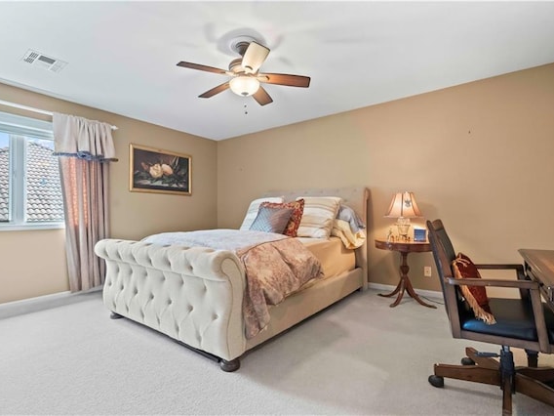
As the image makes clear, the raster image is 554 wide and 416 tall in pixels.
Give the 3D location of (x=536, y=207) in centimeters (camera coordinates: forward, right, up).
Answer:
(289, 256, 0)

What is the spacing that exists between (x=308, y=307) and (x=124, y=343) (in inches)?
60.3

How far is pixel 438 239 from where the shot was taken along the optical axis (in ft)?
5.29

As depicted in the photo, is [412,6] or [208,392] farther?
[412,6]

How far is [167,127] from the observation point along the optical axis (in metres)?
4.65

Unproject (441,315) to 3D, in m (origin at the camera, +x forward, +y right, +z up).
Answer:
(2.83, 1.59, -1.05)

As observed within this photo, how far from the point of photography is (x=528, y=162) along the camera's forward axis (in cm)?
293

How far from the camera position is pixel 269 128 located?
4.82 meters

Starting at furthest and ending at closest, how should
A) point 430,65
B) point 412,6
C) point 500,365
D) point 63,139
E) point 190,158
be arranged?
point 190,158
point 63,139
point 430,65
point 412,6
point 500,365

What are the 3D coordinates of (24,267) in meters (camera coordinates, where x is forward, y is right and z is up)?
(3.17, -2.81, -0.66)

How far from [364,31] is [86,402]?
3054mm

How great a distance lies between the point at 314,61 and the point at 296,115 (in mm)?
1517

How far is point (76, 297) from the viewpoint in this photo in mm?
3443

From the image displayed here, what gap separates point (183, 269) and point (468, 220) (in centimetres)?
303

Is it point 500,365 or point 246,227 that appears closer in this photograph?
point 500,365

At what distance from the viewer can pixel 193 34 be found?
7.47ft

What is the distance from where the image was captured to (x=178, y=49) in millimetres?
2473

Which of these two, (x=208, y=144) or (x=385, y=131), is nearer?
(x=385, y=131)

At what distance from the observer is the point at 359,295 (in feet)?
11.6

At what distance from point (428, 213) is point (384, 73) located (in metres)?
1.66

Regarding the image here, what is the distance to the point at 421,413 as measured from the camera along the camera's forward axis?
4.87 feet

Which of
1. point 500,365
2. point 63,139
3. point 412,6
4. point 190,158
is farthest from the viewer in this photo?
point 190,158

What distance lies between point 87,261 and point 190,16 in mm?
3074
